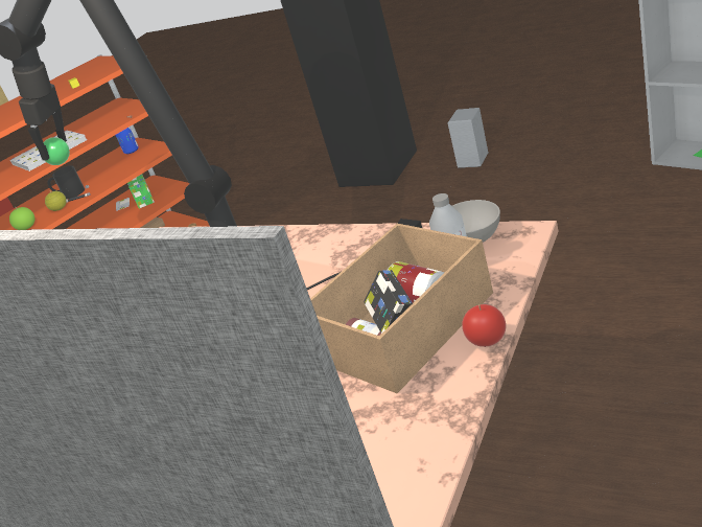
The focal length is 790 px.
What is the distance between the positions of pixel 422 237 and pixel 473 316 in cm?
24.2

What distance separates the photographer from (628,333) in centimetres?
219.5

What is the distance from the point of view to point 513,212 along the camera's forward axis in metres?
2.88

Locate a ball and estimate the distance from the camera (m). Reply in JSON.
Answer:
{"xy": [56, 151], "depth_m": 1.834}

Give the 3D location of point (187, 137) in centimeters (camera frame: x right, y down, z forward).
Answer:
(-35.6, -27.4, 170.3)

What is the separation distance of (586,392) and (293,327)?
1482 mm

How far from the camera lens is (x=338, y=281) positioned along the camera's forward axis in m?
1.46

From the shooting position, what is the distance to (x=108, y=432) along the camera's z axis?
1026mm

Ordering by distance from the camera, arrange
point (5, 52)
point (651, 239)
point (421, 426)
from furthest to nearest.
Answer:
point (651, 239), point (5, 52), point (421, 426)

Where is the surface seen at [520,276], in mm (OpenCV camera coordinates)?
(324, 25, 1514)

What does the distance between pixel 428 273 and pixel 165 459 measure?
643 mm

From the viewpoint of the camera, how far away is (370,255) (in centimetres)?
151.4

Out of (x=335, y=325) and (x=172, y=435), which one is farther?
(x=335, y=325)

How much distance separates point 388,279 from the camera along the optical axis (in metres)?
1.35

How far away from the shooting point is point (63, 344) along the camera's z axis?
941 millimetres

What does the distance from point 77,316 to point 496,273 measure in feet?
2.90

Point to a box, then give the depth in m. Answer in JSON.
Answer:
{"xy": [387, 299], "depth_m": 1.342}

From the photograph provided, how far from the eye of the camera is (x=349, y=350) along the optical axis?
4.448 ft

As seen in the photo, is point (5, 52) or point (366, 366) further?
point (5, 52)
